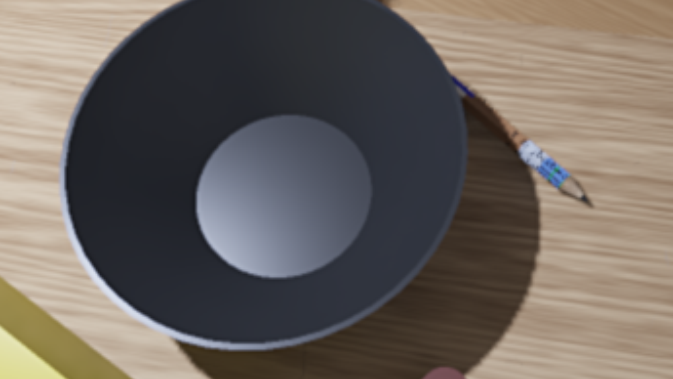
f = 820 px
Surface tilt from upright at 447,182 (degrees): 38
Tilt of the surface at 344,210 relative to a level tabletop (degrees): 0
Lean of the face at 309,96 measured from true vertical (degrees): 42
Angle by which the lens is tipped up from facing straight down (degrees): 24
